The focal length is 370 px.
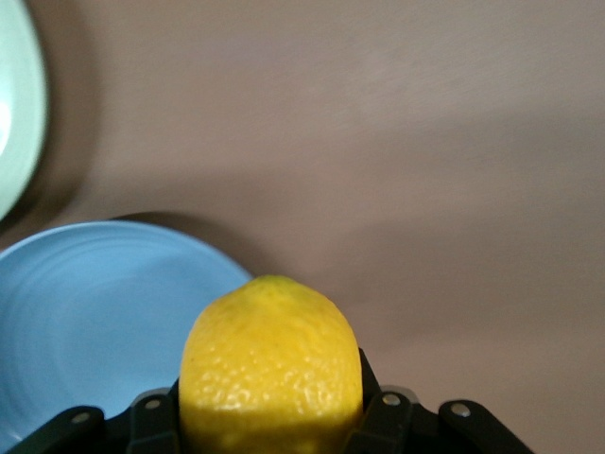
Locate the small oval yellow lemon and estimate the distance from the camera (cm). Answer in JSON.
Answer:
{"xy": [272, 364], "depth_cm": 10.3}

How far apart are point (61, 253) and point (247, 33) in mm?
157

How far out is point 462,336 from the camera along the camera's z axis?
0.246 metres

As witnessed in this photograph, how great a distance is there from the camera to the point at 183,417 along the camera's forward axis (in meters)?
0.106

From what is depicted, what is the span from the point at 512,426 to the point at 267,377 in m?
0.253

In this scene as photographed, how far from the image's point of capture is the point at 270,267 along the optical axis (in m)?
0.225

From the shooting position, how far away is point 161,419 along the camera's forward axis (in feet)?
0.339

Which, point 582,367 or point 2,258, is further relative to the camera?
point 582,367

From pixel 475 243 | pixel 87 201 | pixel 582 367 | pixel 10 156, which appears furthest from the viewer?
pixel 582 367

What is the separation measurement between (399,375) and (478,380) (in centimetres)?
5.8

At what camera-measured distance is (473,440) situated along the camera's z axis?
0.304 feet

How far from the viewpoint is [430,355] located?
24.8cm

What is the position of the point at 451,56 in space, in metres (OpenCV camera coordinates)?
(0.082, -0.096, 0.203)

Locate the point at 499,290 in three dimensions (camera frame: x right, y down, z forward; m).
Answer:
(0.128, 0.041, 0.240)

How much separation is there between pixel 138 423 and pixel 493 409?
0.832 feet

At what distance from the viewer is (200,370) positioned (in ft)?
0.348

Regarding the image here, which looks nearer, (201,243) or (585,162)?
(201,243)

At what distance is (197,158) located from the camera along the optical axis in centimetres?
20.7
